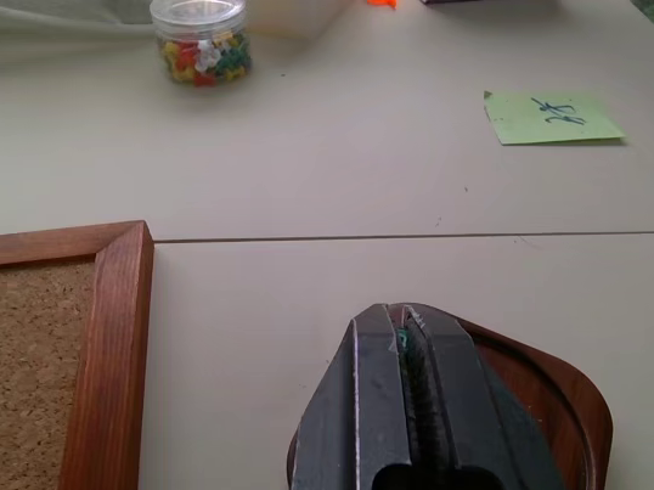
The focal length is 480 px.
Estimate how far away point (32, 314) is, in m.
0.180
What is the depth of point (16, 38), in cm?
36.0
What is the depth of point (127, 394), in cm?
15.9
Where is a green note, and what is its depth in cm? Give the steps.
Location: (537, 116)
Edge pixels: (489, 117), (607, 117)
Size in pixels = 607 − 489 = 118 px
True size ≈ 8.2 cm
Distance from the camera = focal length × true size / size in pixels = 480 × 8.2 / 118 = 33.4 cm
